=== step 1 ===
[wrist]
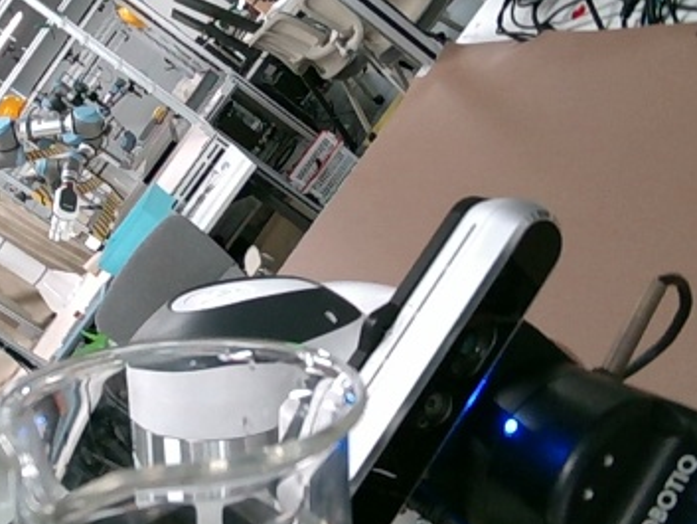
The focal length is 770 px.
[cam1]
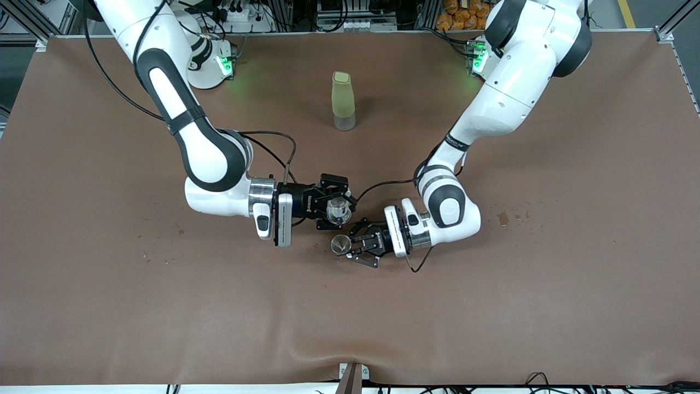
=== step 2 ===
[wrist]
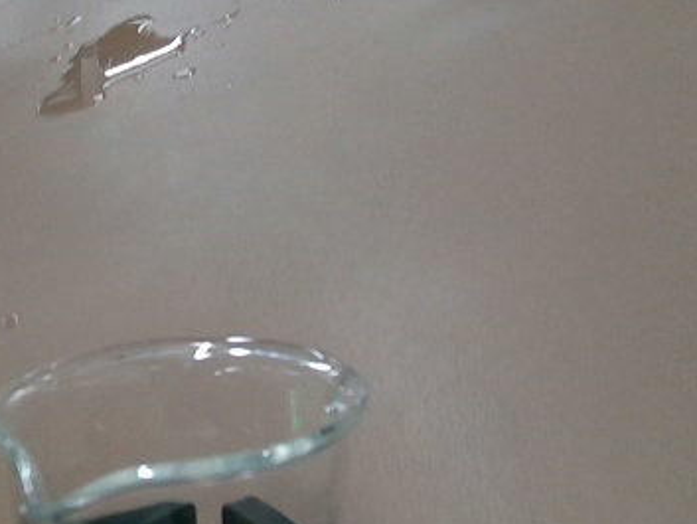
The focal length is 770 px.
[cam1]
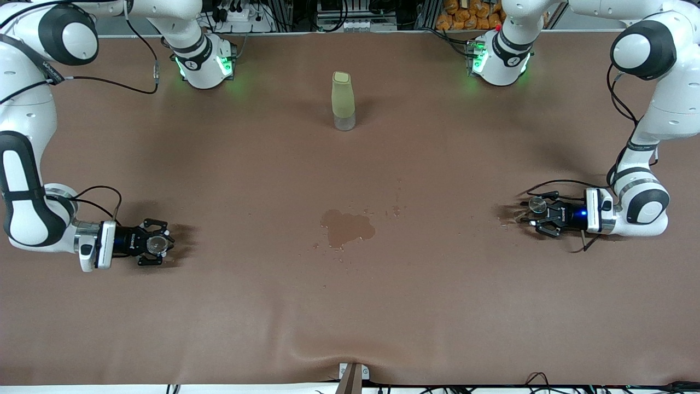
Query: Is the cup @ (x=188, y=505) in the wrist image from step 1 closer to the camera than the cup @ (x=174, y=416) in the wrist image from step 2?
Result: Yes.
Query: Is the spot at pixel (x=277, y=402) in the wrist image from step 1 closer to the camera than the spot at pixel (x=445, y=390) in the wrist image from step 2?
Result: Yes.
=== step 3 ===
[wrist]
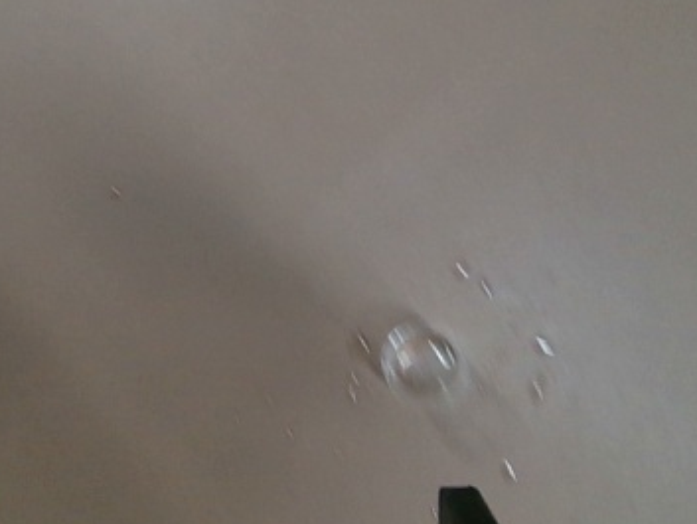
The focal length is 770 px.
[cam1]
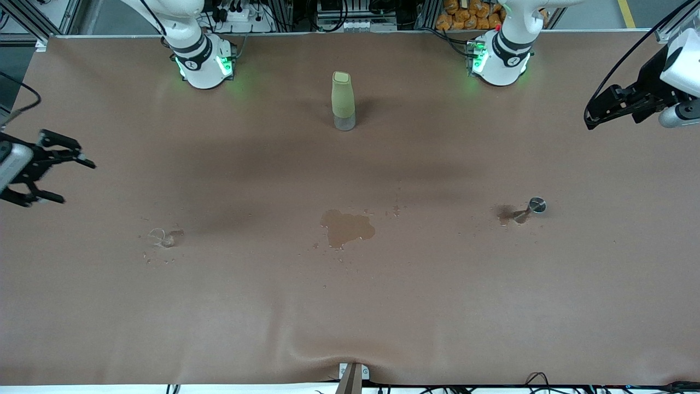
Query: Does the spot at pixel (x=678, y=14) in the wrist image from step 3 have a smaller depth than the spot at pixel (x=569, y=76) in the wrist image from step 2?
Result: No.
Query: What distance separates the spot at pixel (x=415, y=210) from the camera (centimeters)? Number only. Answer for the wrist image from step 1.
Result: 100.9
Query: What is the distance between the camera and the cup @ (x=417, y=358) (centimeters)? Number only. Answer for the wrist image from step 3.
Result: 53.9
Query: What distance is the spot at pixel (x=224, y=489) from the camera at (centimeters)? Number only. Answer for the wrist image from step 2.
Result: 15.2
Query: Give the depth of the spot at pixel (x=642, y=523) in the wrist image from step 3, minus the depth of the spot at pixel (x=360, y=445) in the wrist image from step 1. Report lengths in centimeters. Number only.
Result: 32.3
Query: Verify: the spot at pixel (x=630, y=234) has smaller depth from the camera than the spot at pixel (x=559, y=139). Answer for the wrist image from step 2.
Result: Yes.
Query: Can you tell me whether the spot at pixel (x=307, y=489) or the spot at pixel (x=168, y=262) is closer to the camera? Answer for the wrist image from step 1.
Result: spot at pixel (x=307, y=489)
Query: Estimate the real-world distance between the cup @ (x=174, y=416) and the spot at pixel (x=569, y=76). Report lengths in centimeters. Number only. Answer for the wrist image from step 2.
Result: 23.2
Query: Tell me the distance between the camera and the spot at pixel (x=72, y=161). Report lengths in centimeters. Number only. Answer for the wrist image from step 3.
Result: 57.8
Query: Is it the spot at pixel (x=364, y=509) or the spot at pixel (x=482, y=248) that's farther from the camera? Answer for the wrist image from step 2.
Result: spot at pixel (x=482, y=248)
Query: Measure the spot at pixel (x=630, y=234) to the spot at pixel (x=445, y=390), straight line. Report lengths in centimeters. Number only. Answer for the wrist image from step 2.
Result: 8.6
